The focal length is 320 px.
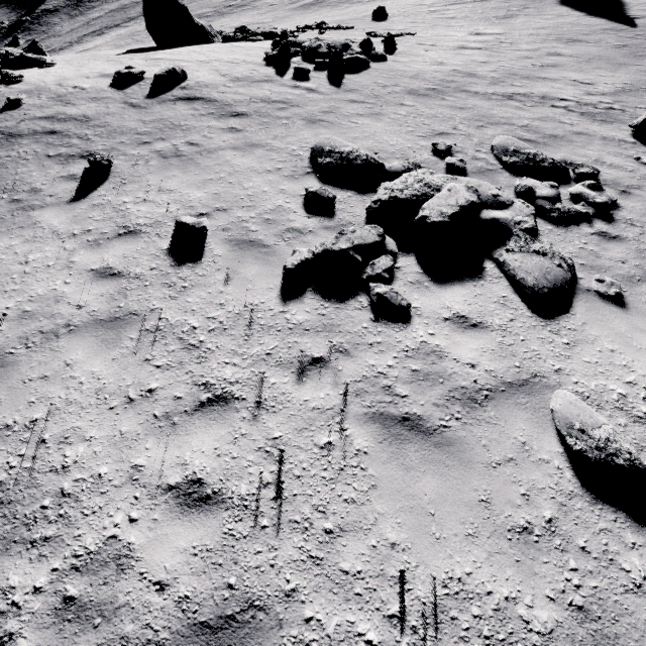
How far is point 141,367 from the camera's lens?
4.41m

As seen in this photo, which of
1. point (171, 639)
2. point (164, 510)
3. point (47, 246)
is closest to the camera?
point (171, 639)

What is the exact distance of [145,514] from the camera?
3.33 metres

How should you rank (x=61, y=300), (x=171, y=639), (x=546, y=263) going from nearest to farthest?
(x=171, y=639)
(x=61, y=300)
(x=546, y=263)

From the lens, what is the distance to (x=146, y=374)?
434 centimetres

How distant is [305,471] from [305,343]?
1723 millimetres

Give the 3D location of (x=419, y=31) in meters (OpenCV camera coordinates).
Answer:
(5.43, -16.40, 18.19)

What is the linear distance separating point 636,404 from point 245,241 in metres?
6.35

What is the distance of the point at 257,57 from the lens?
539 inches

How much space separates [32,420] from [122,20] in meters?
90.6

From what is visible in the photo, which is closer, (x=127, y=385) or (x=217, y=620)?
(x=217, y=620)

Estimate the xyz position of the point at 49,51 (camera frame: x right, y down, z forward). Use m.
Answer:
(-52.75, -52.36, 62.41)

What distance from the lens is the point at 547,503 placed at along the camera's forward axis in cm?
347

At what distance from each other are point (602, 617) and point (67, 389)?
6.28 m

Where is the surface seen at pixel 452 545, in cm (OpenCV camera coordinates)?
(129, 222, 322)

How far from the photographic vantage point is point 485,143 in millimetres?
8836

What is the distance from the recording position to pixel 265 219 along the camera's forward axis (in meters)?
6.42

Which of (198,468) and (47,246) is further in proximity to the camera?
(47,246)

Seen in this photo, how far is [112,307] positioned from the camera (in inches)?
200

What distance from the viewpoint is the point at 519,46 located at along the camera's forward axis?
583 inches

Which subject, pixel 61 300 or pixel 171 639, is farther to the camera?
pixel 61 300

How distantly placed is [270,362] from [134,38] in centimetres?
6203

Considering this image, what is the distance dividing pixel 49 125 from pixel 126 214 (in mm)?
5941
